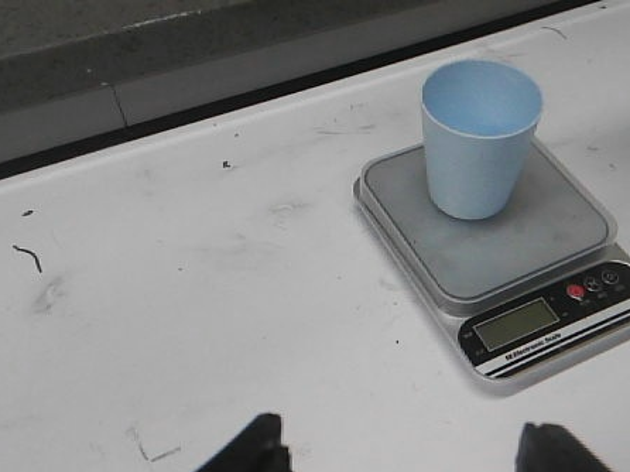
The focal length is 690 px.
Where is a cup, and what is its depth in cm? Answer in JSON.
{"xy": [479, 105], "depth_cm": 45.8}
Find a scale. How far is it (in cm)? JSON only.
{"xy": [533, 288], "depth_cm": 46.1}
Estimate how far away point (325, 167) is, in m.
0.56
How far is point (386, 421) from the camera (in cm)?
42.5
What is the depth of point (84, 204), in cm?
52.4
